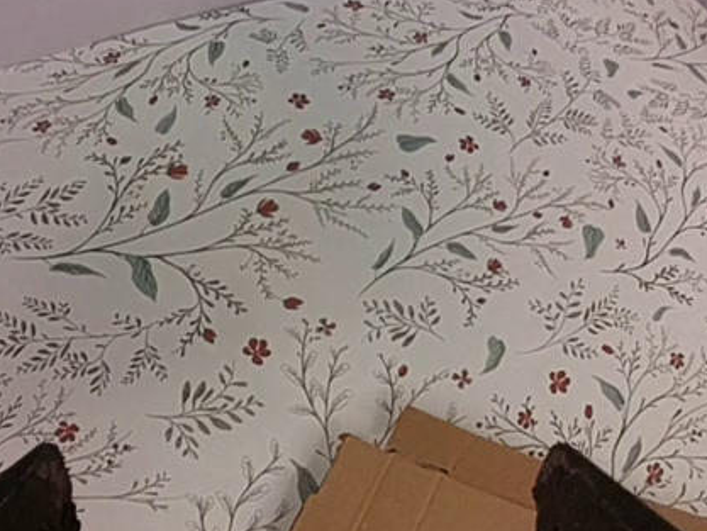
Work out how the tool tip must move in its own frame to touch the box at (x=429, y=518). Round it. right by 3 inches, down by 8 inches, forward by 5 inches
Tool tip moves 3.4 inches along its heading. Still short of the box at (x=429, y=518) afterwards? yes
